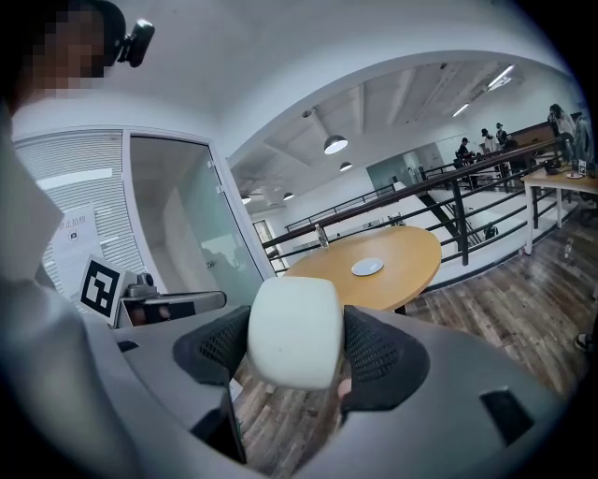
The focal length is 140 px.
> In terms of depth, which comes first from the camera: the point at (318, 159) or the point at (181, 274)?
the point at (181, 274)
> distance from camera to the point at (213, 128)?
roughly 1.43 meters
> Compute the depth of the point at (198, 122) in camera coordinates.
roughly 1.23 meters
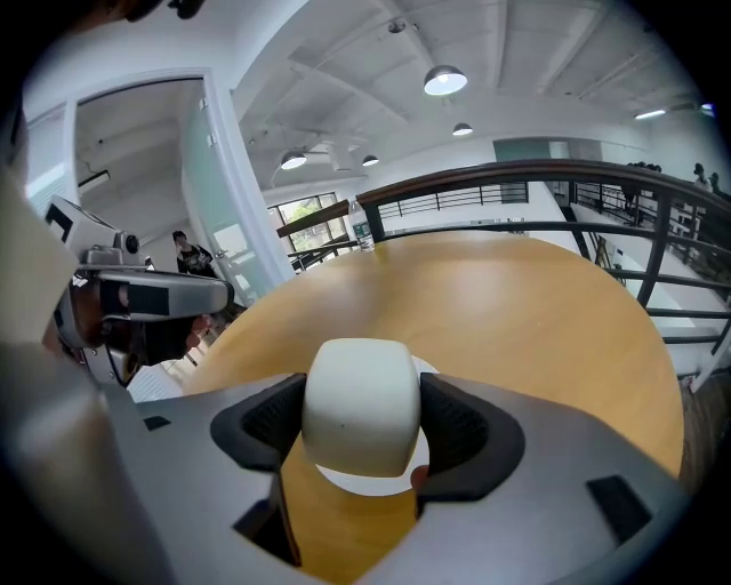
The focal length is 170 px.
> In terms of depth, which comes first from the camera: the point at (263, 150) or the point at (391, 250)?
the point at (391, 250)
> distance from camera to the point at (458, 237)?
roughly 0.55 meters
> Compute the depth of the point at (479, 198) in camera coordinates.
roughly 4.51 meters
